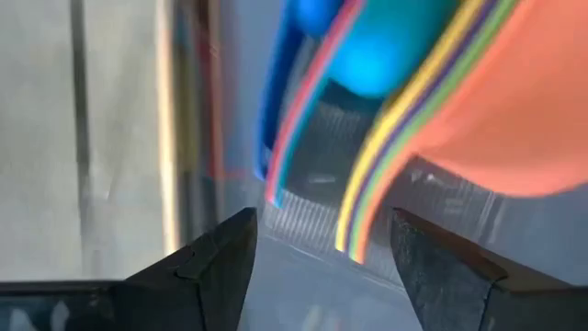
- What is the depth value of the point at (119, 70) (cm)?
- 19.7 cm
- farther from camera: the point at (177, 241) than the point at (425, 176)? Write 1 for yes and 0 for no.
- 1
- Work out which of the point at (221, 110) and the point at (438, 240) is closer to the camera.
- the point at (438, 240)
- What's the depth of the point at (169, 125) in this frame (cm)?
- 18.3 cm
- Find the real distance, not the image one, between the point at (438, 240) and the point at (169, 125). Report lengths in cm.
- 16.3 cm
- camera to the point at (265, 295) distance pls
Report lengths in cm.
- 17.9 cm
